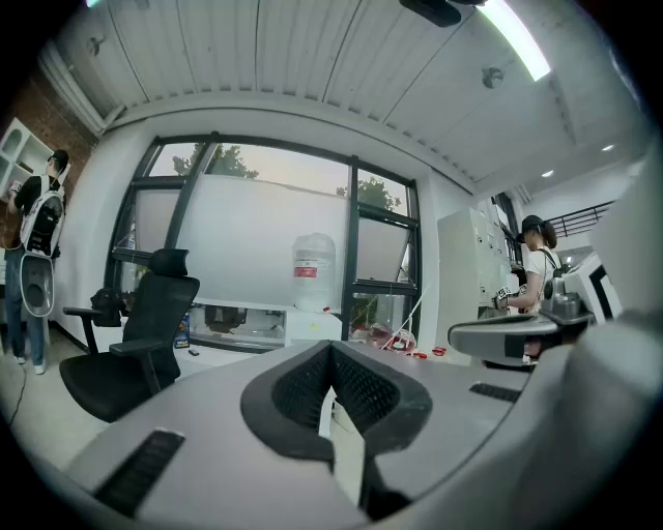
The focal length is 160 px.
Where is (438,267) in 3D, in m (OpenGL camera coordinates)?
(1.185, -0.028, -1.514)

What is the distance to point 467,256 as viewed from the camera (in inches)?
47.33

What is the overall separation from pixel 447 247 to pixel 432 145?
1436mm

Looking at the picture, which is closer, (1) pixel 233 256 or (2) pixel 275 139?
(1) pixel 233 256

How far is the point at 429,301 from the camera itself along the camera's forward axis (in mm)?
1549

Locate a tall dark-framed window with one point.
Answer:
(351, 228)

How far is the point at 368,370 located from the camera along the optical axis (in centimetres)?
7.0

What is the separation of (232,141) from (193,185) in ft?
2.305

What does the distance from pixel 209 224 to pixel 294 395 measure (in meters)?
1.700

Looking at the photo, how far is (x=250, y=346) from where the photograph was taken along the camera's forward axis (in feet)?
3.963

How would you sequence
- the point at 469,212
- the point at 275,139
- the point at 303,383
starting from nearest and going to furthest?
the point at 303,383 < the point at 469,212 < the point at 275,139

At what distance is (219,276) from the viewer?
1247mm

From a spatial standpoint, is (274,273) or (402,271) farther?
(402,271)

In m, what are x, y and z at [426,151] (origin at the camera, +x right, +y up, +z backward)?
(1.309, 1.550, -1.662)

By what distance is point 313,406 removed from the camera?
0.081 m

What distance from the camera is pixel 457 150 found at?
59.86 inches

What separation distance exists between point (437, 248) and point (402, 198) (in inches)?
34.38

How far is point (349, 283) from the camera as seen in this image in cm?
148.8
